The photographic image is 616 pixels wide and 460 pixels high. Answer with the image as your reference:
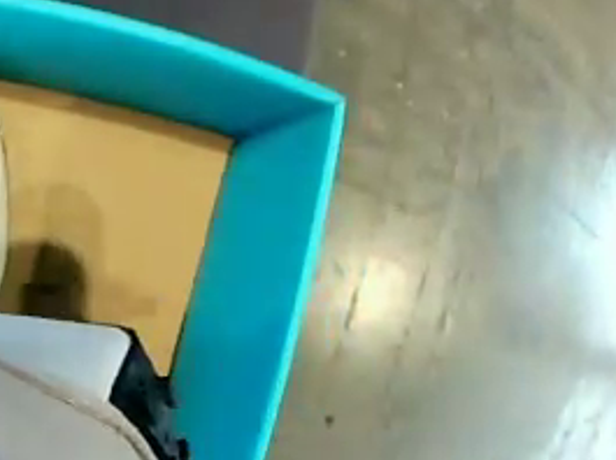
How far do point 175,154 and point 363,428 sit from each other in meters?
1.369

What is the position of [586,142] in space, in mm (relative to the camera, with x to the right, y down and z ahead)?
(1434, -472, 2171)

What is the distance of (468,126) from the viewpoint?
1.676 m

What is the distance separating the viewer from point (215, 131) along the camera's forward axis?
1.204ft

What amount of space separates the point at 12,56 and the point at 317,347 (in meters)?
1.238

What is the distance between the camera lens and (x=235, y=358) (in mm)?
294

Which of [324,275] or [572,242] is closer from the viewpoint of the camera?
[324,275]

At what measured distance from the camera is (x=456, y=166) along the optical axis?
5.396 ft

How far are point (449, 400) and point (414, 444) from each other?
0.692 feet

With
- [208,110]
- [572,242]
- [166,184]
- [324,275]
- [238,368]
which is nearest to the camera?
[238,368]

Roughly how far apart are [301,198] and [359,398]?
132.7 centimetres

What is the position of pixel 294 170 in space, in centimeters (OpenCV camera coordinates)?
(-0.8, -3.5, 29.3)

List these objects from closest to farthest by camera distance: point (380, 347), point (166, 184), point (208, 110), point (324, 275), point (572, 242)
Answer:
point (208, 110)
point (166, 184)
point (324, 275)
point (380, 347)
point (572, 242)

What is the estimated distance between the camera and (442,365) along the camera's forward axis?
167.1cm

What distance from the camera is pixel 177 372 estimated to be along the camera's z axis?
1.153ft

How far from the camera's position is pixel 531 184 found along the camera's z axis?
1895 millimetres

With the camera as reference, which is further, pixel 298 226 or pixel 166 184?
pixel 166 184

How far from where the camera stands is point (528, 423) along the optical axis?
204.4 cm

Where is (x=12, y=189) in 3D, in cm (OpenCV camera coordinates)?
(-20.5, -3.4, 30.0)

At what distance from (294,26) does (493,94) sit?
1.569 metres

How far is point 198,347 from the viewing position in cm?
33.6

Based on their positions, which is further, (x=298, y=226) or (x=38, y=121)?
(x=38, y=121)

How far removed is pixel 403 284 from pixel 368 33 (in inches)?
30.93
